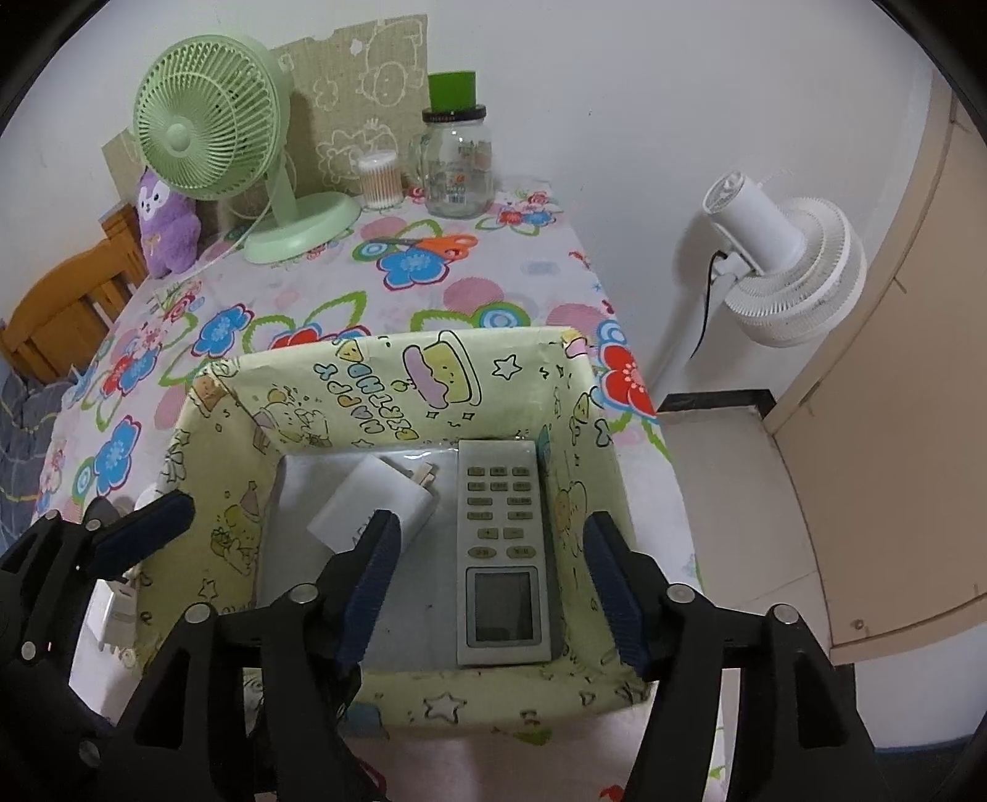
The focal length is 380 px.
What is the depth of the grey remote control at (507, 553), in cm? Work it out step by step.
Actual size: about 4.4 cm
Edge pixels: (456, 552), (546, 554)
Apparent size = sqrt((546 - 456)^2 + (554 - 552)^2) = 90 px
Depth = focal length * actual size / apparent size = 380 * 4.4 / 90 = 18.6 cm
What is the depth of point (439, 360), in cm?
16.9
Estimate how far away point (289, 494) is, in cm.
21.3
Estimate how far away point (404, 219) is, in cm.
41.6
